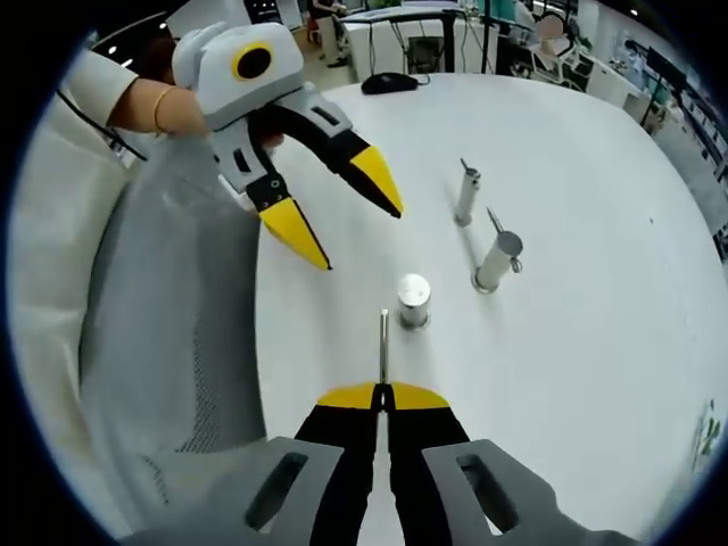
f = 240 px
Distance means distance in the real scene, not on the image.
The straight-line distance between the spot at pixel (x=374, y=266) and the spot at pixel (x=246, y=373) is 7.3 in.
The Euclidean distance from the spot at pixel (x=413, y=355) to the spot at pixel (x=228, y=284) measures 8.5 in.
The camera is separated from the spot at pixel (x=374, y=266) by 8.5 in.
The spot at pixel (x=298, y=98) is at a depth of 5.2 in.
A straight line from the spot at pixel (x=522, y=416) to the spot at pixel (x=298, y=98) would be 11.8 in long.
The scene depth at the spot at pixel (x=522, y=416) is 5.7 in.
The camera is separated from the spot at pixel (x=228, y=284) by 9.5 in.
